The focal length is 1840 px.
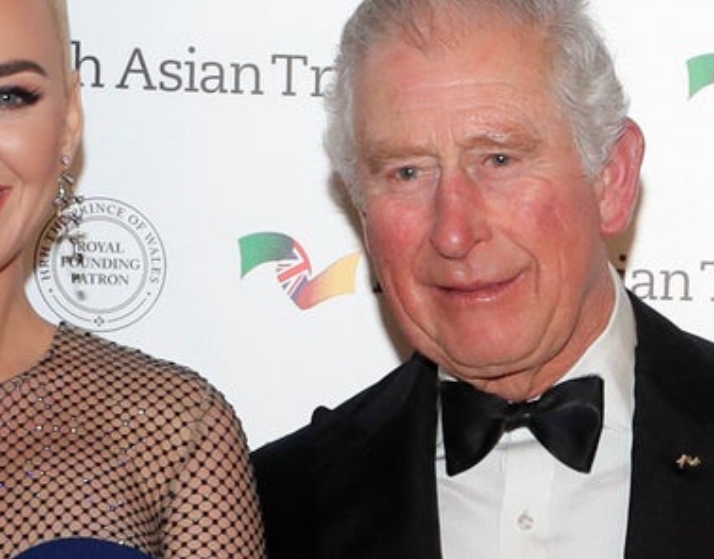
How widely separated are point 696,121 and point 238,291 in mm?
894

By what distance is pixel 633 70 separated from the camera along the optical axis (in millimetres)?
3406

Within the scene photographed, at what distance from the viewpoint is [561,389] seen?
2560 millimetres

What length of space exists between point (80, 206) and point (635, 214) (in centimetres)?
101

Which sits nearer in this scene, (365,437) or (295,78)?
(365,437)

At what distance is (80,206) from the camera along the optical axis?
3.27 metres

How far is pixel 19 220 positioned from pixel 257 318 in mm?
928

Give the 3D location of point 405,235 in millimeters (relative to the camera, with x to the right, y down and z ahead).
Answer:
(66, -61, 2530)

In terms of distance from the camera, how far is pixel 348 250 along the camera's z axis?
11.0 ft

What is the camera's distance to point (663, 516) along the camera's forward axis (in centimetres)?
245

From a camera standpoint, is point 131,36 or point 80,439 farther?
point 131,36

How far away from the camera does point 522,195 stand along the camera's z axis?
250 cm

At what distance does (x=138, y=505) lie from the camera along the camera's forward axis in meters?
2.40

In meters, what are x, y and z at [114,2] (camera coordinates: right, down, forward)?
(-0.44, -0.50, 3.28)

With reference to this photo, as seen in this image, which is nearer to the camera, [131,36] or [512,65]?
[512,65]

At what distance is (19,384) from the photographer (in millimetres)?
2473

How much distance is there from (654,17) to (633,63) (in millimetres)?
91

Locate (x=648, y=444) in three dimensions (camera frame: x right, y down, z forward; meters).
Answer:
(0.39, 0.22, 2.52)

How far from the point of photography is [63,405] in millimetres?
2463

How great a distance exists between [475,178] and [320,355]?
35.7 inches

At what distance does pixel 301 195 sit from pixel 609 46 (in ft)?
2.07
